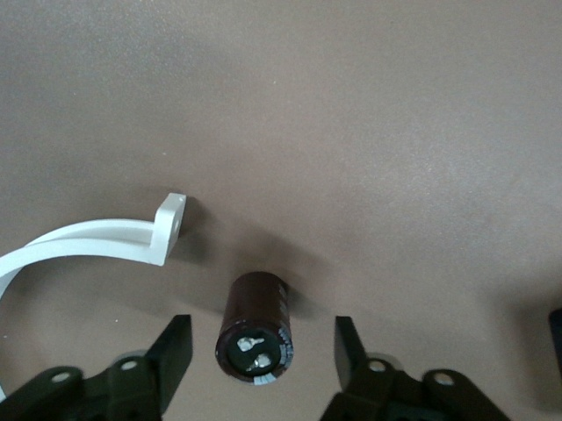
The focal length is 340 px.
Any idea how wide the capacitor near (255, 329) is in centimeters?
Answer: ~2.7 cm
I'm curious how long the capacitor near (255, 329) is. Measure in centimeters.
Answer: ~4.8 cm
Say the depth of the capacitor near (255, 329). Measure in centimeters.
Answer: ~12.2 cm
